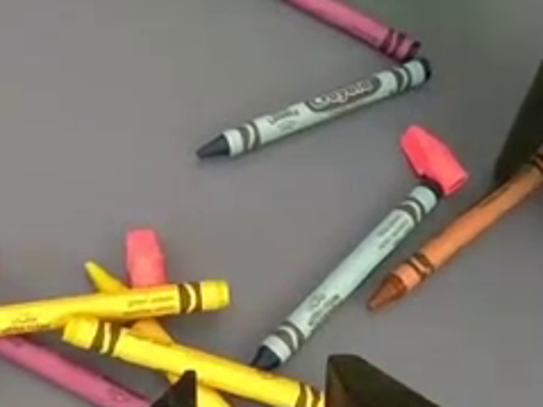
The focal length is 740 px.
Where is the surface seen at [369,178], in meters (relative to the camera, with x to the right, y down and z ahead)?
(0.032, -0.008, 0.256)

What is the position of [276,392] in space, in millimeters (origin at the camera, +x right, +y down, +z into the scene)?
(1, 54, 207)

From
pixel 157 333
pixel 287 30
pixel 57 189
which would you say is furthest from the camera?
pixel 287 30

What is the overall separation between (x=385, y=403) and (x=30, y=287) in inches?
6.08

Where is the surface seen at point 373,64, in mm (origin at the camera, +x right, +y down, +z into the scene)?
(35, -49, 277)

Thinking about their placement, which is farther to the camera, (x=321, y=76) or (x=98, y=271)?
(x=321, y=76)

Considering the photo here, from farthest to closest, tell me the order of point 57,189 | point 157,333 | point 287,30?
point 287,30 > point 57,189 > point 157,333

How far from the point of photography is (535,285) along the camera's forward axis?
252 mm

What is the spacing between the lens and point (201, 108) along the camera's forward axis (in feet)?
0.834

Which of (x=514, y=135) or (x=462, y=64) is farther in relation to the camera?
(x=462, y=64)

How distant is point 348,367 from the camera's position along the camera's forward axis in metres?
0.102

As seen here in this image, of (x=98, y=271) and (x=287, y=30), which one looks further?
(x=287, y=30)

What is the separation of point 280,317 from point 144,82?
0.093 meters

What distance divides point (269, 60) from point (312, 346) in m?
0.104

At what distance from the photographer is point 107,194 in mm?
234

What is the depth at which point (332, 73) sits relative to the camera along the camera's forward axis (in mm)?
271

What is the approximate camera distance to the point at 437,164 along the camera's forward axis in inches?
9.97

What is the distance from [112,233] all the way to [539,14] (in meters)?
0.186

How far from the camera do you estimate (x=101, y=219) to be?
9.04 inches

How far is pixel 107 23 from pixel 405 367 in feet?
0.506

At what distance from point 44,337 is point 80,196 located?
47mm

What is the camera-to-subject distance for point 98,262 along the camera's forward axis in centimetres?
22.3

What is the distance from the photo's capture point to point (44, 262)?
21.9 cm
